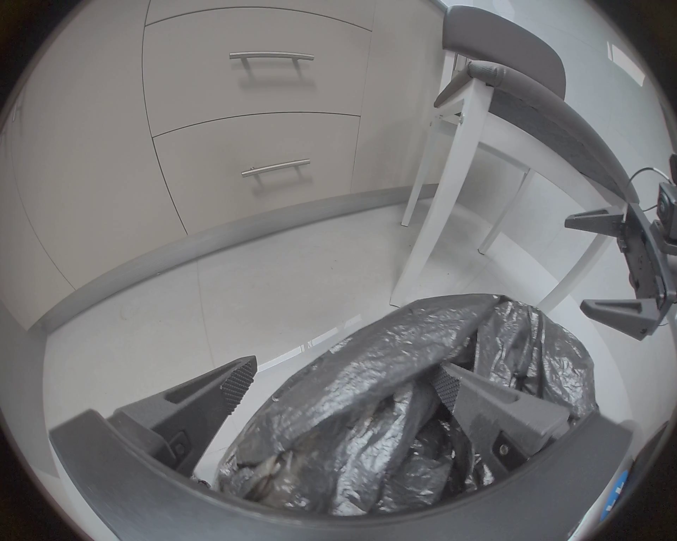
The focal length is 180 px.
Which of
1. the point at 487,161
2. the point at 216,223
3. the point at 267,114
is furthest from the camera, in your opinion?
the point at 487,161

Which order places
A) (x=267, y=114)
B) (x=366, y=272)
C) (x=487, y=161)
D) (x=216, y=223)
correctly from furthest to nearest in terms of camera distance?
(x=487, y=161)
(x=366, y=272)
(x=216, y=223)
(x=267, y=114)

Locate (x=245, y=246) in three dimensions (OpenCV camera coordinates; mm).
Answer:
(-271, -73, 498)

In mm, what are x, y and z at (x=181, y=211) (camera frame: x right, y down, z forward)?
(-330, -124, 300)

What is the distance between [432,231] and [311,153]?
0.327m

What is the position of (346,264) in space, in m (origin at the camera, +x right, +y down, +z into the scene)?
(0.021, -0.017, 0.485)

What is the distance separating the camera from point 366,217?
66.7cm

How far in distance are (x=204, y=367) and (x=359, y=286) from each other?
37.1cm

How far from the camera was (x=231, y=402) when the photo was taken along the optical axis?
6.5 centimetres

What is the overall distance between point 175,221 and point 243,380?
0.410 meters

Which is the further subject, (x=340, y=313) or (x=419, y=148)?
(x=419, y=148)

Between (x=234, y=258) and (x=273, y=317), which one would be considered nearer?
(x=273, y=317)

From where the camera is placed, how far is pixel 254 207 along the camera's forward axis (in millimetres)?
400

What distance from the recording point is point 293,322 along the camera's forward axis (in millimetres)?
356

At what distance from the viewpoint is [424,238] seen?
269 mm

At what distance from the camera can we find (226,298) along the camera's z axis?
374mm

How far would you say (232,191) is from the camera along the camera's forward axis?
0.343 metres

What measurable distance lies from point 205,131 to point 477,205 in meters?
1.194

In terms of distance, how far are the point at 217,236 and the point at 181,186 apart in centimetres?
19.2

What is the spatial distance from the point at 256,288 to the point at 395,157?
57.3 cm

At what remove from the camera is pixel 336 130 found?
372 mm

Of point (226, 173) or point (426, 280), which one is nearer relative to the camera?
point (226, 173)

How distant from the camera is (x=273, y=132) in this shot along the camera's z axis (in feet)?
1.004
